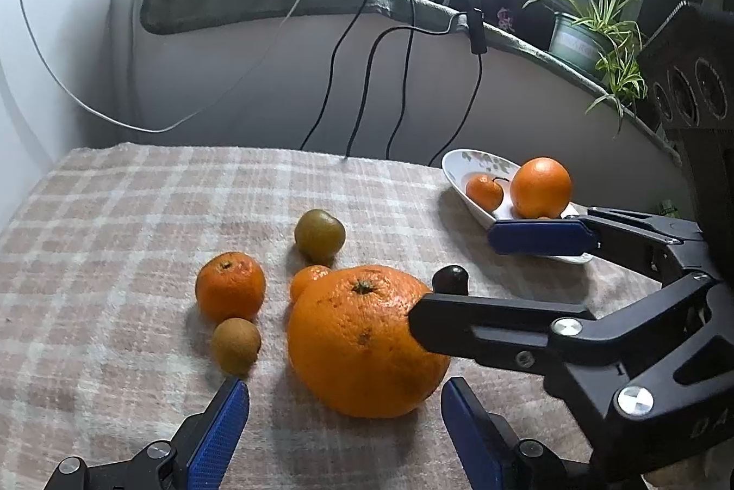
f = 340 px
Operator: Is pulling the small brown fruit seen at column 235, row 344 to the left in the photo a way to move it away from the large orange seen at column 353, row 349?
Robot: yes
Operator: Which side of the large orange seen at column 353, row 349 would I tap, right or left as seen in the image, to move it closer to the small brown fruit seen at column 235, row 344?
Robot: right
Operator: If a ripple spread out evenly in all directions from the camera, which object would it pass second, the large orange seen at column 353, row 349 or the green-brown fruit seen at column 319, row 236?
Robot: the green-brown fruit
Operator: Would it be accurate to say the green-brown fruit seen at column 319, row 236 is farther from the camera than the large orange seen at column 353, row 349?
Robot: yes
